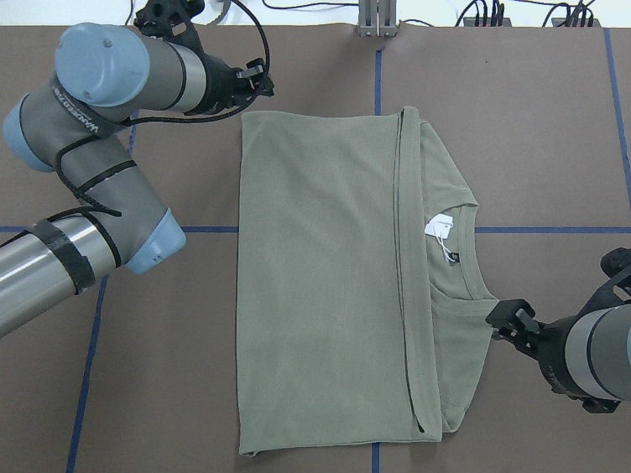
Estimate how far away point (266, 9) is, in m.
1.196
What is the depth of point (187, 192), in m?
0.922
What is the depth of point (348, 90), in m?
0.987
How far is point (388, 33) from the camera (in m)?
1.021
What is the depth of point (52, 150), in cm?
61.7
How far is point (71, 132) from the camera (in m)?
0.612
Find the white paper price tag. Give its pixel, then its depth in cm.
(440, 226), 89.7 cm
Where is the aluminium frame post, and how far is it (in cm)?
(377, 18), 99.1 cm
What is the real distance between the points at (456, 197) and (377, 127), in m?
0.174
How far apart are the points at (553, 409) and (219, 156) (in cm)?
64.2
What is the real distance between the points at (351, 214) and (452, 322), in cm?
22.7
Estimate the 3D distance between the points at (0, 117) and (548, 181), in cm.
90.4
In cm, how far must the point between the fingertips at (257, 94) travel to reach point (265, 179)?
12.5
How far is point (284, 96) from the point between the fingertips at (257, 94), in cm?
12.7
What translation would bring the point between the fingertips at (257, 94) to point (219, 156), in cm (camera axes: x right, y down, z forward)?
-7.8, 7.3, 7.6
